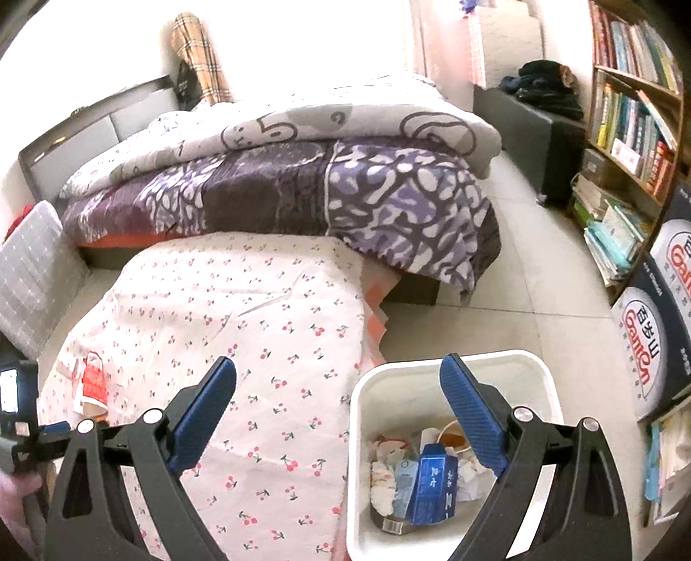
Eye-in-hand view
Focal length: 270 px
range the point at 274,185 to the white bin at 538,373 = 480 mm.
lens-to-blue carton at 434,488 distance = 276 mm.
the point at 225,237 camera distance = 470 mm.
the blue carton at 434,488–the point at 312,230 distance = 454 mm.
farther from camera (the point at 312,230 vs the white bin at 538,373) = The point at 312,230.
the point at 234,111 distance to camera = 1109 mm.
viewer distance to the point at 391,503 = 280 mm.
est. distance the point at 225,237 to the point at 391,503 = 521 mm.
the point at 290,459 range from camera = 209 mm.
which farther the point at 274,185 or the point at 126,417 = The point at 274,185.
